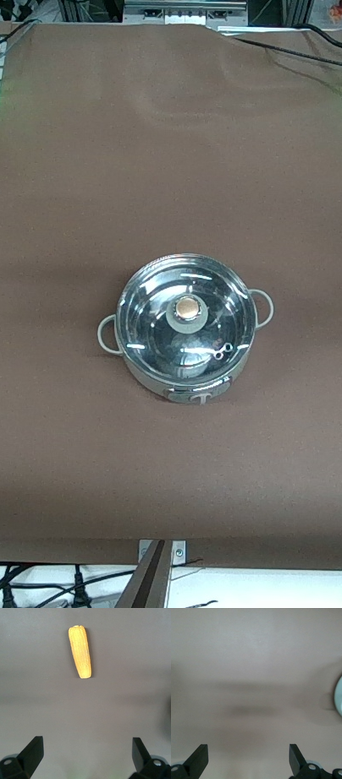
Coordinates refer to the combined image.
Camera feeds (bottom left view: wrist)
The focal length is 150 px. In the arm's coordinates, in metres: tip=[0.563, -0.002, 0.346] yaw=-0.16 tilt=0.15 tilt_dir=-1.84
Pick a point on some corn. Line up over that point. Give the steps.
Corn: pixel (80, 651)
Spot straight below the gripper: (96, 676)
Error right in the image ~ -0.044 m
Error up in the image ~ 0.081 m
Image right, in the arm's axes = (cos(yaw), sin(yaw)) = (cos(-0.16), sin(-0.16)) = (0.987, -0.159)
Image up, in the arm's axes = (-sin(yaw), cos(yaw)) = (0.159, 0.987)
Move = error right * image right + error up * image up = -0.044 * (0.987, -0.159) + 0.081 * (0.159, 0.987) = (-0.031, 0.087) m
New position = tip + move = (0.563, -0.002) + (-0.031, 0.087) = (0.532, 0.085) m
Distance to move = sqrt((-0.031)**2 + 0.087**2) = 0.092 m
Lined up before the move (within 0.02 m)? 0.092 >= 0.02, so no
